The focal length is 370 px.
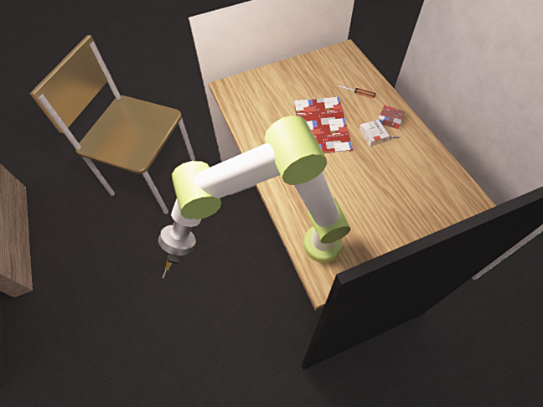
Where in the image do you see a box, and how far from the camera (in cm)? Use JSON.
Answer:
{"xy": [391, 116], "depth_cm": 128.9}

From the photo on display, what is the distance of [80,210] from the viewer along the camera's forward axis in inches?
87.28

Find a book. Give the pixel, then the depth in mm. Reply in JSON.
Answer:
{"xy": [326, 123], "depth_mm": 1305}

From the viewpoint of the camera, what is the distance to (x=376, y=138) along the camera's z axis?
1240mm

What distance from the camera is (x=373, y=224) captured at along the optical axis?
111.5 centimetres

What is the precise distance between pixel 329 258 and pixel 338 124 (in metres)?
0.515

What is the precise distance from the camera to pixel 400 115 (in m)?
1.292

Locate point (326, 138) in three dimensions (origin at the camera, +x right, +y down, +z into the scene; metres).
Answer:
(0.190, -0.225, 1.270)

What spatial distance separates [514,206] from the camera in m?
0.722

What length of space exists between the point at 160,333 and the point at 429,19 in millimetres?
1915

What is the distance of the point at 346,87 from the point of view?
1386 mm

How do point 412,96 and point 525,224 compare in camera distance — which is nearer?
point 525,224

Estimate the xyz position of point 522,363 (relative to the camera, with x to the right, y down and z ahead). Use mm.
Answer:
(1157, 734, 1767)

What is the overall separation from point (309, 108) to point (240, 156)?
747mm

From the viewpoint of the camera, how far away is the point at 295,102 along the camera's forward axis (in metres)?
1.359

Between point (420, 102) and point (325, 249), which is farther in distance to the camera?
point (420, 102)

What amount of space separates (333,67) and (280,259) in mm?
1047

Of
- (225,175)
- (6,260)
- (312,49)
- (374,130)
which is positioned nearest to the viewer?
(225,175)

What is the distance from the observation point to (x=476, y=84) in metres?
1.468
